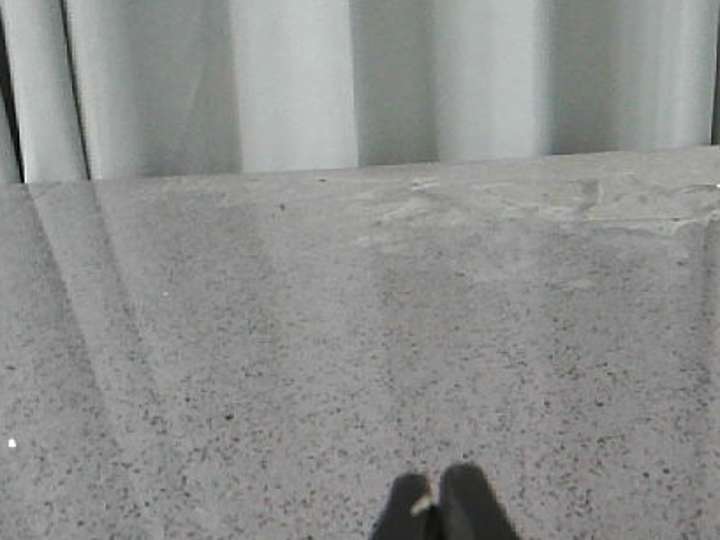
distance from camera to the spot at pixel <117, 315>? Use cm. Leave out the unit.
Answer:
47.0
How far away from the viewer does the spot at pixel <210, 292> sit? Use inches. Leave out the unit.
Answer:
19.2
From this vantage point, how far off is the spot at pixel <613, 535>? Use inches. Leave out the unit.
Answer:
10.3
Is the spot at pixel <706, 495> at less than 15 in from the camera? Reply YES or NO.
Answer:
YES
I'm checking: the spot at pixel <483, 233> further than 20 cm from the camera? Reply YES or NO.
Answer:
YES
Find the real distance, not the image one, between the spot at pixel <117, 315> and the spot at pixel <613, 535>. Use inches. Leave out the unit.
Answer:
11.7
